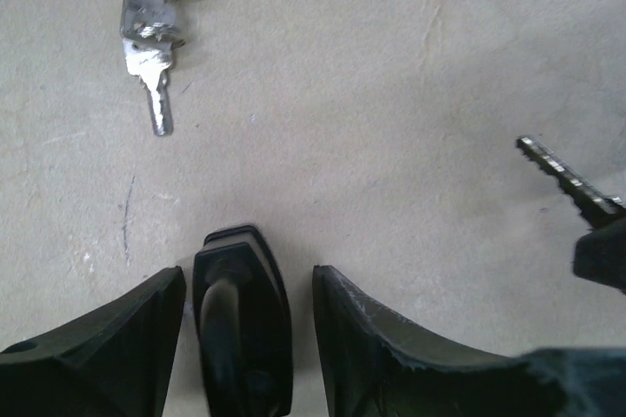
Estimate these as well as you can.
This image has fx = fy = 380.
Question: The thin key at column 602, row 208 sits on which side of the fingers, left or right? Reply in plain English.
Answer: With the gripper as reference, the thin key at column 602, row 208 sits to the right.

